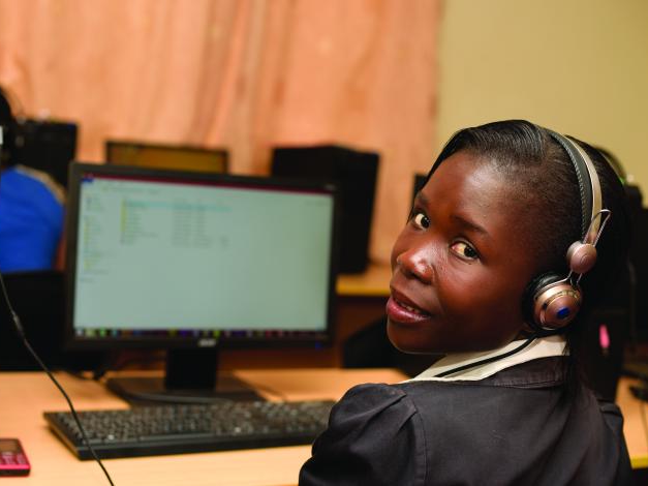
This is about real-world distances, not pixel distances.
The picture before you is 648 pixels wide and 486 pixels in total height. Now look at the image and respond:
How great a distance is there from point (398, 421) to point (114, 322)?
0.82 m

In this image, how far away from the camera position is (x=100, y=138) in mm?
2872

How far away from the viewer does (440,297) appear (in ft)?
3.09

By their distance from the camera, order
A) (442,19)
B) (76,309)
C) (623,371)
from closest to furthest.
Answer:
(76,309), (623,371), (442,19)

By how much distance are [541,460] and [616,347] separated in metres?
0.95

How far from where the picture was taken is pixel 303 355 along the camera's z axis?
3058mm

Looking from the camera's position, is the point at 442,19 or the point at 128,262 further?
the point at 442,19

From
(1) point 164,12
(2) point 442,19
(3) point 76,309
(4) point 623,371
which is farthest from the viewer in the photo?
(2) point 442,19

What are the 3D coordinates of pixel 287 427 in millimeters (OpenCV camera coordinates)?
(-60, 307, 1449)

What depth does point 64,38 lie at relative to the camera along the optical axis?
110 inches

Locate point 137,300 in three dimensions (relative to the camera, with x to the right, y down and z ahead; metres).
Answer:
(-0.34, 0.10, 1.58)

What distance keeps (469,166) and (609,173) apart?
165mm

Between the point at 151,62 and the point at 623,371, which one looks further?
the point at 151,62

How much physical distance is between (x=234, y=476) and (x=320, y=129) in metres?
2.10

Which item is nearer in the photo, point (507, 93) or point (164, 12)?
point (164, 12)

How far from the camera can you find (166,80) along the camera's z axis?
294 cm

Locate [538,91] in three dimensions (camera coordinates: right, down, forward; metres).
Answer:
(0.89, -0.63, 3.62)

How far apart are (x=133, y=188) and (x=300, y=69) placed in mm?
1715

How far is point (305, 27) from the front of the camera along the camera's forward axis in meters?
3.16

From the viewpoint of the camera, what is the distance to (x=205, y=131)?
9.94ft

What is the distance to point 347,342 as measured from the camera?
2188mm

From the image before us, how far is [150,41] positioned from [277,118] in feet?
1.75

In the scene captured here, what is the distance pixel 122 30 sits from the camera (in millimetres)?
2857
